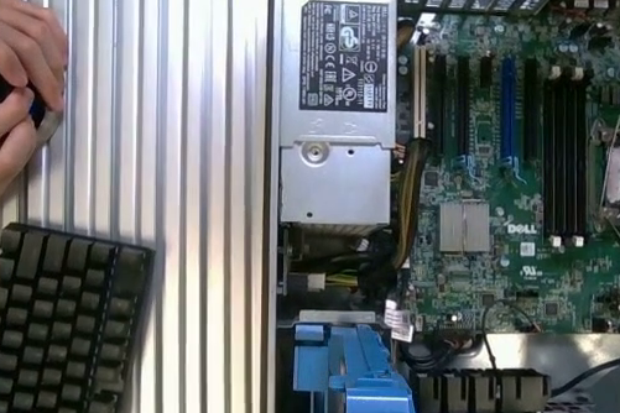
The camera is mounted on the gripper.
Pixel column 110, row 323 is 4 cm above the table.
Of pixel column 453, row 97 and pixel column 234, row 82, pixel column 234, row 82 is lower.
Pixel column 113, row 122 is 0 cm above the table.
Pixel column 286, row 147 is 17 cm above the table.
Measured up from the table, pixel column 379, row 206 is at 17 cm.
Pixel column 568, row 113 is 3 cm above the table.
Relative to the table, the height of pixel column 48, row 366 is 4 cm.
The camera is 44 cm above the table.
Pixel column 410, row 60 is 3 cm above the table.
